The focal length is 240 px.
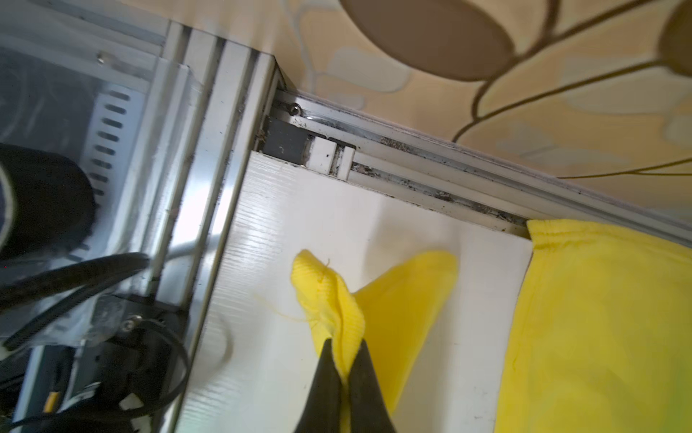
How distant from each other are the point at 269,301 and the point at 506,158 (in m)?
0.279

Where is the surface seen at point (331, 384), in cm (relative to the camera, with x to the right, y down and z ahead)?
(-0.4, 4.5, 7.0)

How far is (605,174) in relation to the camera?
23.2cm

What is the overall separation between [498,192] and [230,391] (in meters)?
0.322

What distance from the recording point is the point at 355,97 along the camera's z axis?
0.233m

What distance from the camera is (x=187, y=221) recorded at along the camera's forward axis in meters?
0.208

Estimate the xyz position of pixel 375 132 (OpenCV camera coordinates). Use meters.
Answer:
(0.033, -0.086, 0.265)

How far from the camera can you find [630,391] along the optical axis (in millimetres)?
231

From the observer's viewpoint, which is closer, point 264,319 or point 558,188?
point 264,319

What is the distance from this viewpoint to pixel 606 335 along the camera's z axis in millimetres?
230

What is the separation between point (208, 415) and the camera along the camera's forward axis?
8.42 inches

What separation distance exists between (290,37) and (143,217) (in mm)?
181

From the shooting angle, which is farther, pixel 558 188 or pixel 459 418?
pixel 558 188

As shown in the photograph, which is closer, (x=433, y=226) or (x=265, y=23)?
(x=265, y=23)

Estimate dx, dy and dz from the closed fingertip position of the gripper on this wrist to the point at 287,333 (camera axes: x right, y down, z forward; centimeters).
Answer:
(-5.2, 4.7, 12.4)

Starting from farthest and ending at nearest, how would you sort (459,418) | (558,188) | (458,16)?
(558,188), (459,418), (458,16)

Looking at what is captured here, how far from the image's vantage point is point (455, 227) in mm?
223

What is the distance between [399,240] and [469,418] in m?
0.169

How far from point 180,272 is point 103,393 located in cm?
10.4

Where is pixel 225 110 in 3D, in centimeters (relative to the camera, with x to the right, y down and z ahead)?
(-10.4, -8.5, 20.9)

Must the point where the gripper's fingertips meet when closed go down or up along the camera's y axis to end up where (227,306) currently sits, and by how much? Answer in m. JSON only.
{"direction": "down", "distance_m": 0.024}

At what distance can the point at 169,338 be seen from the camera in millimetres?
191

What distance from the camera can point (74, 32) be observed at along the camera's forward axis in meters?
0.199

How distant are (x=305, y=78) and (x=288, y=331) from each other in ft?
0.722

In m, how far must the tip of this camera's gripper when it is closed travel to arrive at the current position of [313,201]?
0.141

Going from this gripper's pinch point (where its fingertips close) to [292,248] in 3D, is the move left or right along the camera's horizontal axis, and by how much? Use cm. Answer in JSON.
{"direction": "left", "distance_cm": 4.7}

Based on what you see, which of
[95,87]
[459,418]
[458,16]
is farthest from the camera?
[459,418]
